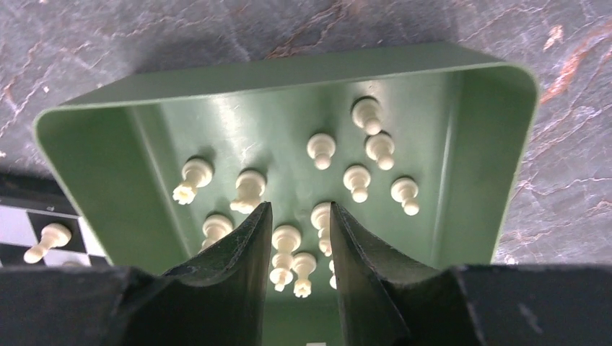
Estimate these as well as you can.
Query: Would the NumPy slice img[:, :img.shape[1] // 2] include the cream-white pawn seen at 56,234?
Result: Yes
Query: If an object sitting exactly at the photo's centre swapped places with the cream-white pawn seen at 56,234, which way would the cream-white pawn seen at 56,234 move, left or right?
Result: Right
